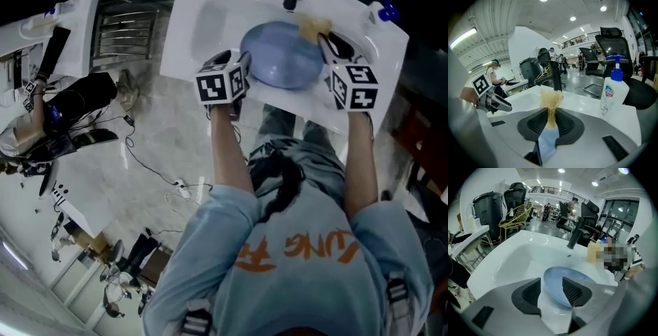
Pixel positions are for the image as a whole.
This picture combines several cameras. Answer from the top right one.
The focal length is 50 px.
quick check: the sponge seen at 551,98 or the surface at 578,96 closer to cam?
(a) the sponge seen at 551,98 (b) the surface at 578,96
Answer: a
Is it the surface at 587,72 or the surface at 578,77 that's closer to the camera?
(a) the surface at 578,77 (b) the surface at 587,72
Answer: b
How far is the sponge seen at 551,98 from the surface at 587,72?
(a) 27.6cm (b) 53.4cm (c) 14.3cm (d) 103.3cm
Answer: d
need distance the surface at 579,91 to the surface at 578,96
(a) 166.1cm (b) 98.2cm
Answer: b
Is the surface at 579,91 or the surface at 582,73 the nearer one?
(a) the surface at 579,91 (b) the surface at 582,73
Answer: a
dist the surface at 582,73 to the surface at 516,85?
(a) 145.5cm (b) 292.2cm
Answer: b
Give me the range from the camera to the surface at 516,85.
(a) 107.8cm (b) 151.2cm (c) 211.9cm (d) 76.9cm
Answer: d
